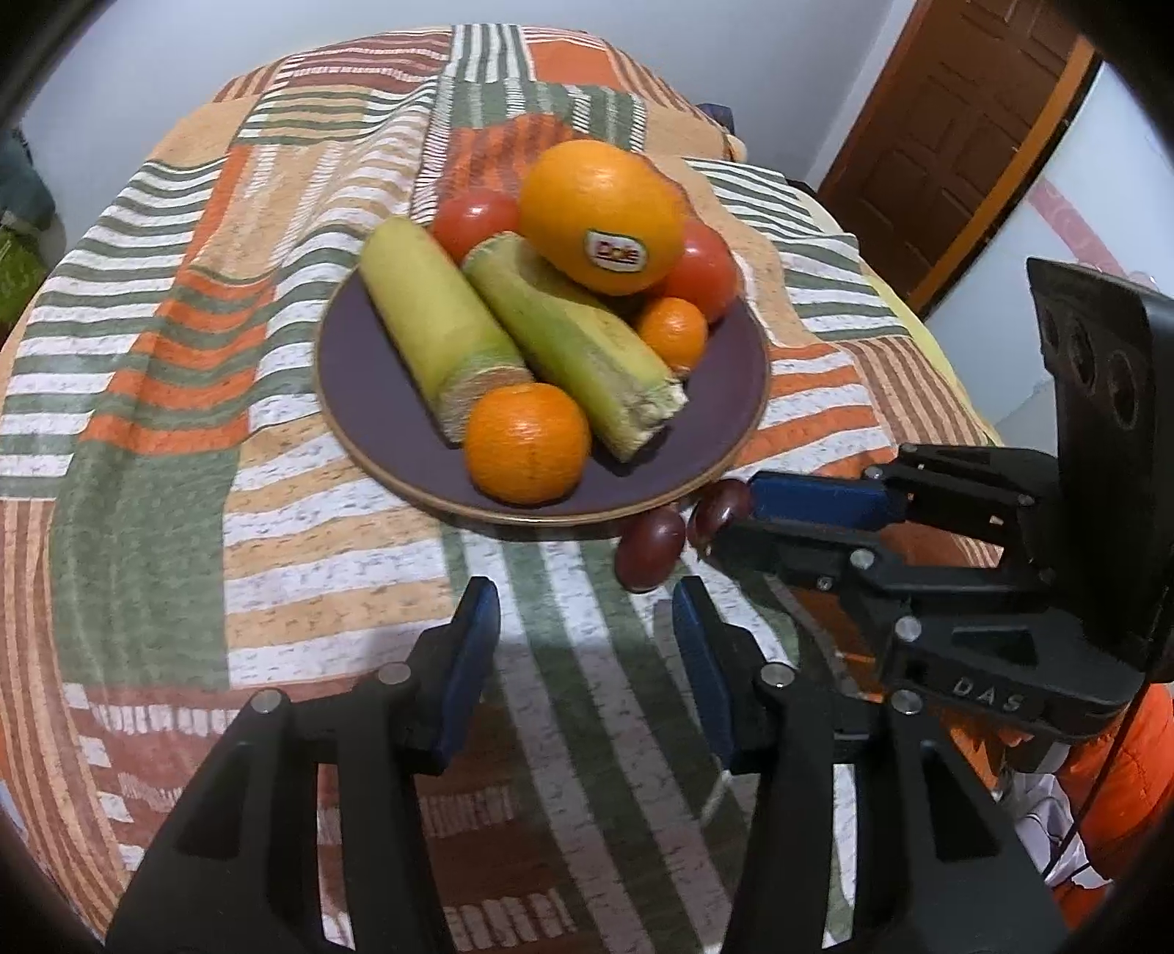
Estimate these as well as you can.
The breadth of the small dark plum-like fruit @ (650, 548) is about 1.8 cm.
Along its longest axis, the small dark plum-like fruit @ (650, 548) measures 2.8 cm.
When the dark purple plate @ (373, 405) and the big orange @ (601, 213) are compared by camera distance, the farther is the dark purple plate.
From where the picture was taken, the small dark plum-like fruit @ (650, 548) is about 13.1 cm away.
